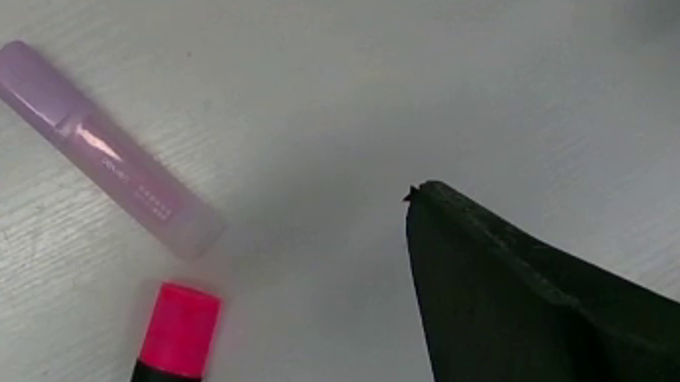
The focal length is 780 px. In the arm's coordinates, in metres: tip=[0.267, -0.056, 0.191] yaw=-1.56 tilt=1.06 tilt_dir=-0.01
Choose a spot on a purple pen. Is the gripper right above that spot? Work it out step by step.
Purple pen: pixel (20, 77)
Spot straight below the gripper: (196, 219)
Error right in the picture ≈ -0.073 m
Error up in the picture ≈ 0.056 m
Picture right, in the arm's axes = (cos(yaw), sin(yaw)) = (cos(-1.56), sin(-1.56)) = (0.011, -1.000)
Picture up, in the arm's axes = (-sin(yaw), cos(yaw)) = (1.000, 0.011)
Move = error right * picture right + error up * picture up = -0.073 * (0.011, -1.000) + 0.056 * (1.000, 0.011) = (0.055, 0.074) m
Target = tip + move = (0.267, -0.056) + (0.055, 0.074) = (0.322, 0.018) m
Length of the move = sqrt(0.055^2 + 0.074^2) = 0.092 m
Lined up (within 0.02 m)? 0.092 >= 0.02, so no
